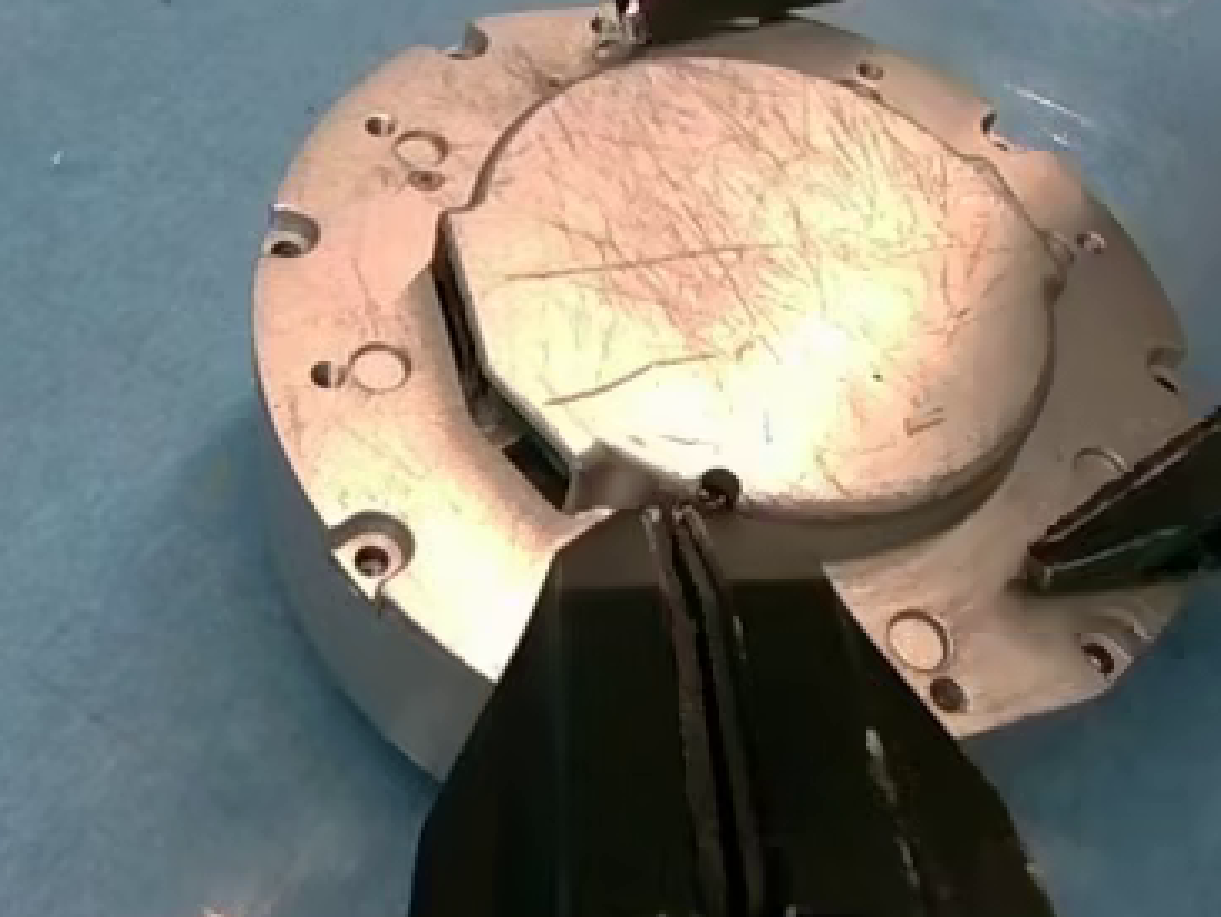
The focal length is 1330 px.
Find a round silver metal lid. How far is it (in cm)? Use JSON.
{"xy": [570, 279], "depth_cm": 11.4}
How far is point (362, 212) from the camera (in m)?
0.122
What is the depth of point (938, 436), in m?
0.109
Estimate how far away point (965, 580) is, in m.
0.108
